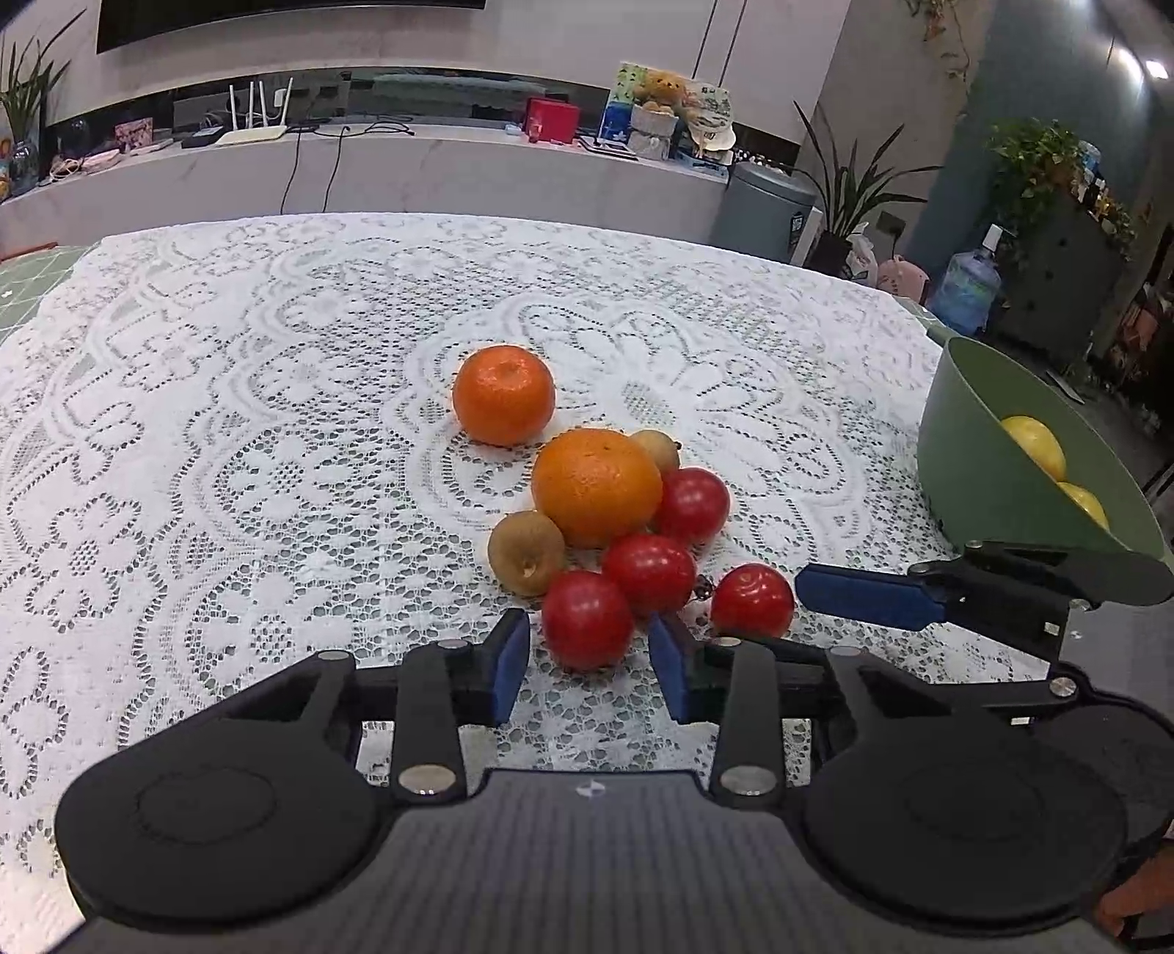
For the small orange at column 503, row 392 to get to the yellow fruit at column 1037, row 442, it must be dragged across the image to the right.
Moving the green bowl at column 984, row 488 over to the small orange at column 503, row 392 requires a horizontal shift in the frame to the left.
